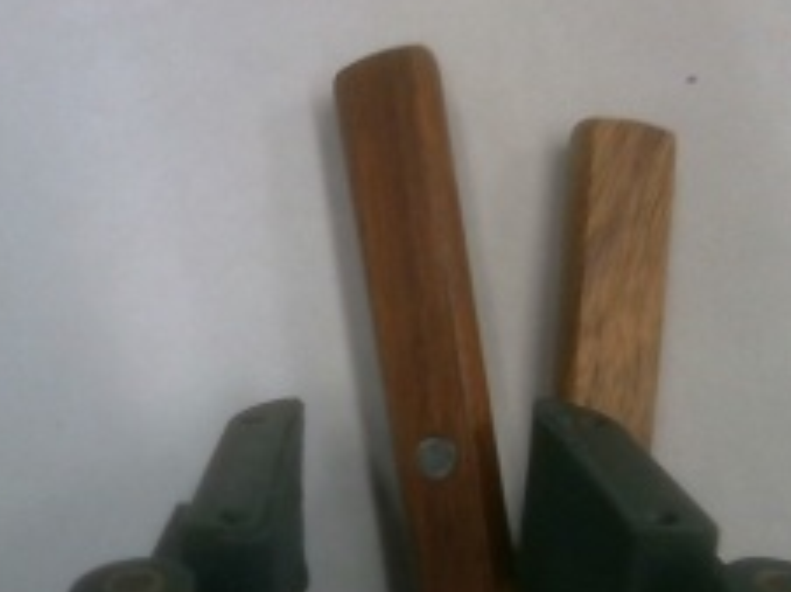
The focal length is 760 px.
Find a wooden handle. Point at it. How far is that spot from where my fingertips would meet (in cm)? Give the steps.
Where the fingertips would meet: pixel (409, 451), depth ~ 11.2 cm
Wooden handle: pixel (390, 89), depth ~ 11.3 cm
Forward = object depth - fingertip depth = 11.3 - 11.2 = 0.1 cm
Right of the fingertips ~ -0.3 cm
Down from the fingertips ~ -5.4 cm
Total distance = sqrt(forward**2 + right**2 + down**2) = sqrt(0.1**2 + (-0.3)**2 + (-5.4)**2) = 5.4 cm
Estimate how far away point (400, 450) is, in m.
0.109
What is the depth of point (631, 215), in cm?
11.7
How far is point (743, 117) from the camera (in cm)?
13.4
